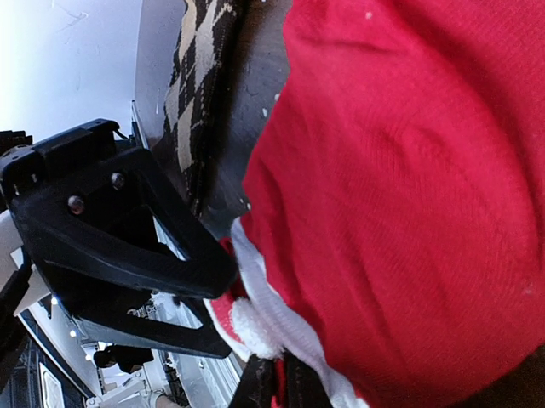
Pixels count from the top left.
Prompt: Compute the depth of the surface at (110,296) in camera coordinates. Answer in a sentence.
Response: The surface at (110,296) has a depth from the camera of 11.5 centimeters.

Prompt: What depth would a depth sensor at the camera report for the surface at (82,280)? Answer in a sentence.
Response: From where the picture was taken, the surface at (82,280) is about 11.1 centimeters away.

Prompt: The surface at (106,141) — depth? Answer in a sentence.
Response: The distance between the lens and the surface at (106,141) is 12.2 centimeters.

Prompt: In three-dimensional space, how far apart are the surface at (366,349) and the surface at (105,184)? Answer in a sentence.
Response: The actual distance between the surface at (366,349) and the surface at (105,184) is close to 11.2 centimeters.

